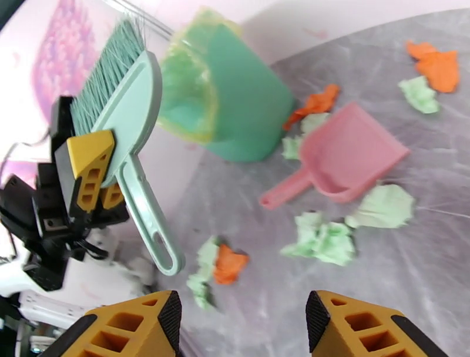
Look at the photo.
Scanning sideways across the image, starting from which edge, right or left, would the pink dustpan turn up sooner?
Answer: Right.
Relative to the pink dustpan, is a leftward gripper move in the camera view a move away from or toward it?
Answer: Away from.
